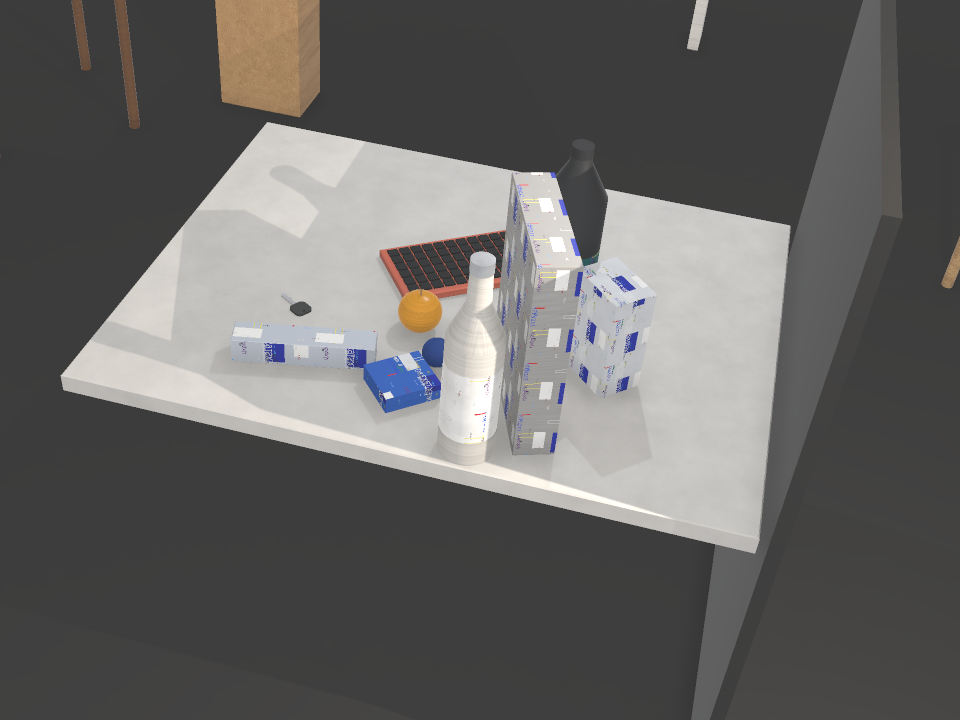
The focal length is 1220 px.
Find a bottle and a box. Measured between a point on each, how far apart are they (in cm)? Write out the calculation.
Bottle: pixel (472, 371), depth ≈ 147.8 cm
Box: pixel (611, 327), depth ≈ 162.2 cm
Difference in the image plane ≈ 19.2 cm
Depth difference = 162.2 - 147.8 = 14.4 cm
Straight-line distance = sqrt(difference in the image plane^2 + depth difference^2) = sqrt(19.2^2 + 14.4^2) = 24.0 cm
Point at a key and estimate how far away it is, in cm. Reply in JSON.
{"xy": [297, 306], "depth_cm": 180.4}
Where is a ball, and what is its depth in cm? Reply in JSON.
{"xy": [434, 352], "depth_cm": 169.7}
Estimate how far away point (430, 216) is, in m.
2.020
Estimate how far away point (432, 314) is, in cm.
174.9
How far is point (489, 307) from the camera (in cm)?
145.0
